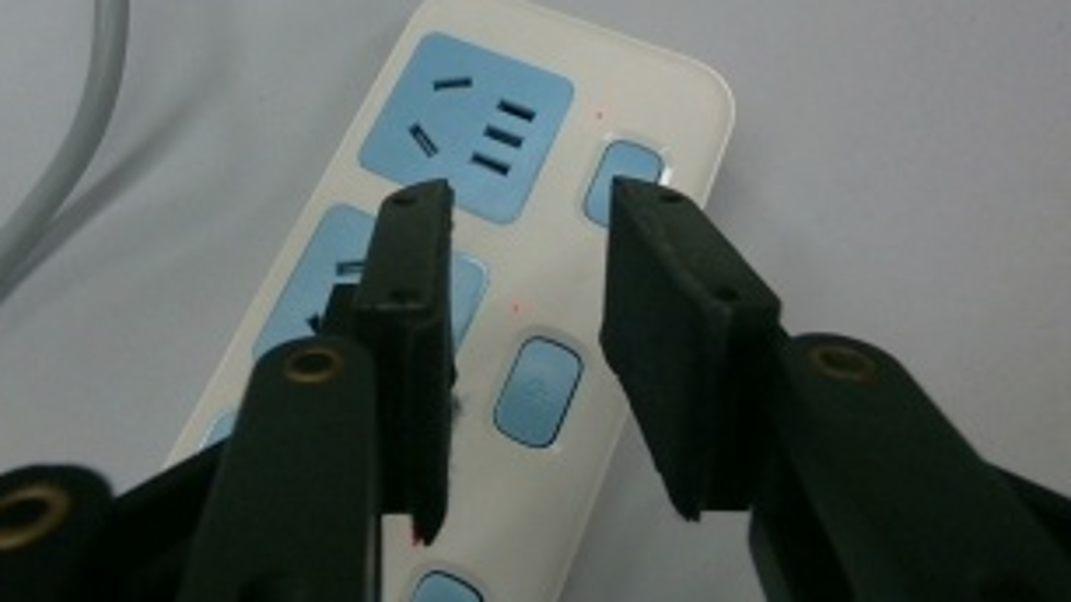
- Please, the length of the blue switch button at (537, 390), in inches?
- 0.7 in.
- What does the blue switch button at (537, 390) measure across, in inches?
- 0.4 in.
